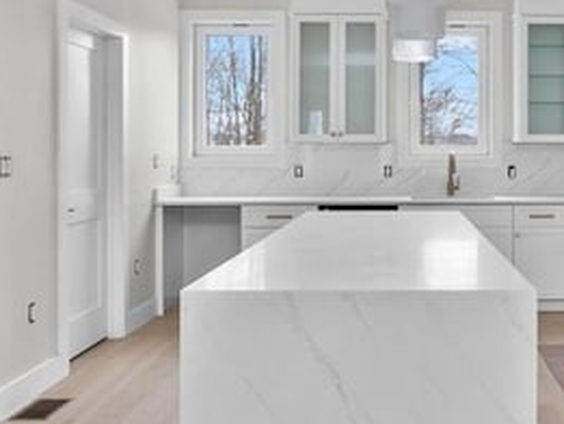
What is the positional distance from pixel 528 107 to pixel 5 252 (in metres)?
3.65

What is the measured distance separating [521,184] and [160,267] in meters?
2.80

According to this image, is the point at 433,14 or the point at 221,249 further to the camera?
the point at 221,249

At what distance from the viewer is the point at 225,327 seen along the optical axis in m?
1.88

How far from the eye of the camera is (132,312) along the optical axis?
536 centimetres

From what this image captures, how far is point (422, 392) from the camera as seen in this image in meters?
1.82

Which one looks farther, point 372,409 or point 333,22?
point 333,22

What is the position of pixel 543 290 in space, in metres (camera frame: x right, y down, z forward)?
(1.88, 0.57, 5.20)

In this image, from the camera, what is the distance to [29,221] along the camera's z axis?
3.83 meters

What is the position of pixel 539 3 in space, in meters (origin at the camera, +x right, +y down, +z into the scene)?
(1.90, -1.55, 5.26)

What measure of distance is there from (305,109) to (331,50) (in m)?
0.49

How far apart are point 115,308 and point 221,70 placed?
6.76 feet

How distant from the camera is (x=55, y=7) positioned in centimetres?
401

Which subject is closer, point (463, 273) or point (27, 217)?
point (463, 273)

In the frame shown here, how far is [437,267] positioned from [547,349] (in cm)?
262

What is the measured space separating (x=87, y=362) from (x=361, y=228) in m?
2.19

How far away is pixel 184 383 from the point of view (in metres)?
1.93

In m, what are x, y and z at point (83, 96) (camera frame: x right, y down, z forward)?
(-1.16, -0.70, 4.76)

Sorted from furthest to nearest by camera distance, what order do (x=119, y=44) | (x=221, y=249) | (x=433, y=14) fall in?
(x=221, y=249) > (x=119, y=44) > (x=433, y=14)

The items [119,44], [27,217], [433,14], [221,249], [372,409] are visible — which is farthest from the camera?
[221,249]

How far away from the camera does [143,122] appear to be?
17.6 feet

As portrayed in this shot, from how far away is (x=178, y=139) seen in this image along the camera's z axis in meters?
6.09

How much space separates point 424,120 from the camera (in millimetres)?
5806
